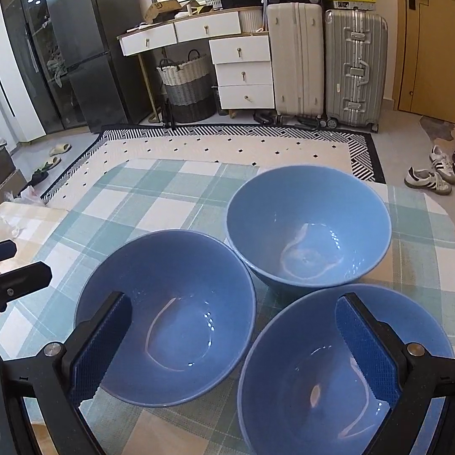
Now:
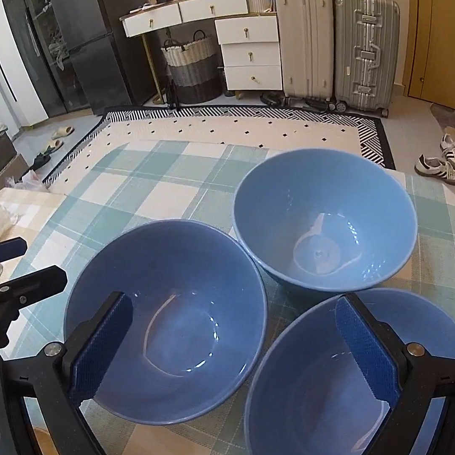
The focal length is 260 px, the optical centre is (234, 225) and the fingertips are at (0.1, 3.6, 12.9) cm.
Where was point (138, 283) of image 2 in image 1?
[139, 287]
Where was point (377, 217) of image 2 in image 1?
[357, 225]
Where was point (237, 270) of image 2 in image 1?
[230, 274]
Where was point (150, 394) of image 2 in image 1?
[154, 384]
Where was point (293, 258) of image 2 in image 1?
[281, 262]
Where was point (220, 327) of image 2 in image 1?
[215, 324]
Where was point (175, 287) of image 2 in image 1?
[175, 290]
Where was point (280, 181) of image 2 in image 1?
[269, 195]
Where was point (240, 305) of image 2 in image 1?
[233, 303]
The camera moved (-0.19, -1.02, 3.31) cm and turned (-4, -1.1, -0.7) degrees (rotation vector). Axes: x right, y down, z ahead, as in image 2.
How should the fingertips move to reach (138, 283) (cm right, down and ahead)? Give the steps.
In image 1: (139, 287)
Lens distortion: small
Corrected for the turn = (139, 287) rotated by (4, 1.1, 0.7) degrees = (145, 267)
Shift in y = 267 - 283 = -16 px
Pixels from centre = 267 - 225 = 42 px
Depth = (focal length × move down - pixels from centre × move ahead) / shift = (260 × (-1.02) - 42 × 3.31) / (-16) = (-265.2 - 139.02) / (-16) = -404.22 / (-16) = 25.3 cm
Right of the camera ≈ -10.0 cm
Down from the camera ≈ 6.1 cm
From the fingertips = (right, down, depth) - fingertips = (-10.0, 6.1, 25.3) - (0.1, 3.6, 12.9) = (-10.1, 2.5, 12.4) cm
Between the fingers? no
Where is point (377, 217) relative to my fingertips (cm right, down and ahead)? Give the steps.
In image 1: (357, 225)
Lens distortion: too large to triangulate
Depth by eye ≈ 25.5 cm
Right of the camera ≈ 15.8 cm
Down from the camera ≈ -0.9 cm
From the fingertips = (right, down, depth) - fingertips = (15.8, -0.9, 25.5) - (0.1, 3.6, 12.9) = (15.7, -4.5, 12.6) cm
Between the fingers? no
